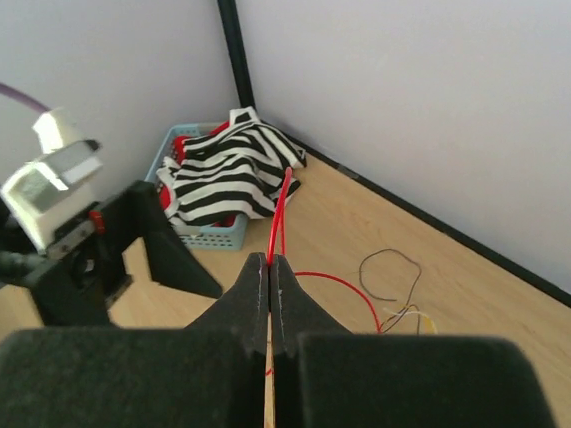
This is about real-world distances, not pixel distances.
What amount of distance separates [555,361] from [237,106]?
2.810ft

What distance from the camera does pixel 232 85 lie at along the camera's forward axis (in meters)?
0.988

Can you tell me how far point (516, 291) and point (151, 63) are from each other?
795 mm

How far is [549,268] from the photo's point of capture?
64.0cm

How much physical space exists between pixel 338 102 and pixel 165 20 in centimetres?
38.2

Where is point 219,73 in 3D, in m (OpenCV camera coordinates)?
(-0.158, -0.336, 0.937)

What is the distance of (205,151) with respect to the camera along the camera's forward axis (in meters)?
0.820

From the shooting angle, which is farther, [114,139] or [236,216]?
[114,139]

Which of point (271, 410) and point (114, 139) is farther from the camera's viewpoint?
point (114, 139)

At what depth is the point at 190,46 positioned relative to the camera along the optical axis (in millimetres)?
846

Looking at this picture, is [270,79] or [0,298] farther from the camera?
[270,79]

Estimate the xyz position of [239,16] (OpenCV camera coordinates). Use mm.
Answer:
(-101, -434, 859)

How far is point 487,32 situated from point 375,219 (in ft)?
1.205

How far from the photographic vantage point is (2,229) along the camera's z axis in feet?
0.990

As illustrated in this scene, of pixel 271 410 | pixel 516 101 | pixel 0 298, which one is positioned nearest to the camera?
pixel 271 410

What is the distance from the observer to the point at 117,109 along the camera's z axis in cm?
79.9

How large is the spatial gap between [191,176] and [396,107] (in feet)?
1.337

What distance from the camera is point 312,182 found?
84.9 centimetres

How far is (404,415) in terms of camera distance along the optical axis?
0.095ft

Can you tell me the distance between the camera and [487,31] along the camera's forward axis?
49.0cm

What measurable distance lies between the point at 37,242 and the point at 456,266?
0.616 meters

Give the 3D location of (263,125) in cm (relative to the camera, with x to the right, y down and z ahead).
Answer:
(-4.6, -18.4, 81.9)

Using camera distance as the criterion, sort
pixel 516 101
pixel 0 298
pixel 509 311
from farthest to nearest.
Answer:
pixel 0 298
pixel 509 311
pixel 516 101
